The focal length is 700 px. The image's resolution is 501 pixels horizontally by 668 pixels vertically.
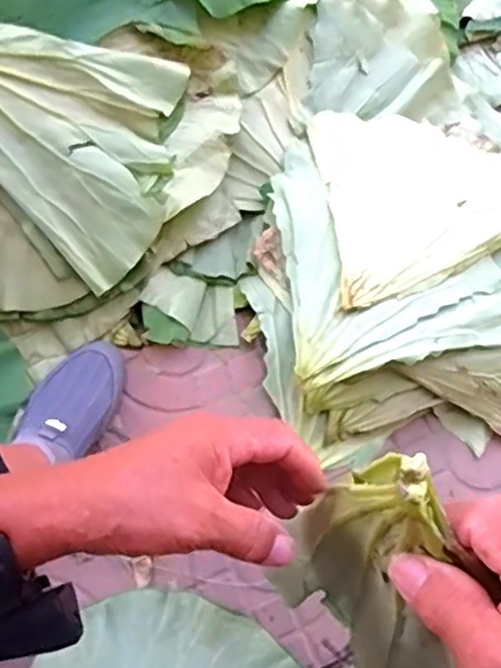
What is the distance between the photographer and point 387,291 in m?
0.865

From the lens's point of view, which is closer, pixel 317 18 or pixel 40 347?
pixel 40 347

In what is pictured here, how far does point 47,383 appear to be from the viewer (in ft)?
2.979

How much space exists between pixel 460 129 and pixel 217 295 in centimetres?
43.0

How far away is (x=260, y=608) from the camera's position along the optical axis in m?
0.804

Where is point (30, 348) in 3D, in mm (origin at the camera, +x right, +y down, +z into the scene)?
(-290, 22, 940)

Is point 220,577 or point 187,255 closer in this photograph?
point 220,577

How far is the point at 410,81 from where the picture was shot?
1.047 metres

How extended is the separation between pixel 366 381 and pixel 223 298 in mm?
227

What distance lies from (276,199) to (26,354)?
392mm

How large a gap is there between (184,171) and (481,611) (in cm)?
75.3

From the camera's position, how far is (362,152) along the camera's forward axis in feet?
3.289

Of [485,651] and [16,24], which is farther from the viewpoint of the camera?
[16,24]

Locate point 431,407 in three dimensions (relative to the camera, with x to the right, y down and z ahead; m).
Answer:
(0.238, 0.098, 0.897)

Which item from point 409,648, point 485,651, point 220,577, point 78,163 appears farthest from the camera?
point 78,163

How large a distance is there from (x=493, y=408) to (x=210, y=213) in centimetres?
44.9

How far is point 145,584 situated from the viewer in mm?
824

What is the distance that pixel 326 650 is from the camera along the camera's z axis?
79.3 centimetres

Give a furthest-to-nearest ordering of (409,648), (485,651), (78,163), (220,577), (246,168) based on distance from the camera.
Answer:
(246,168) → (78,163) → (220,577) → (409,648) → (485,651)

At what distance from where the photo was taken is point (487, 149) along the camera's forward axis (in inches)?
39.86

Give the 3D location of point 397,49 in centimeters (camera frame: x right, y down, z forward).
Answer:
(21.5, -40.6, 104.8)

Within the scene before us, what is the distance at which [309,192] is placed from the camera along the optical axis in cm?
96.5

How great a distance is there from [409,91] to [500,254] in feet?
0.991
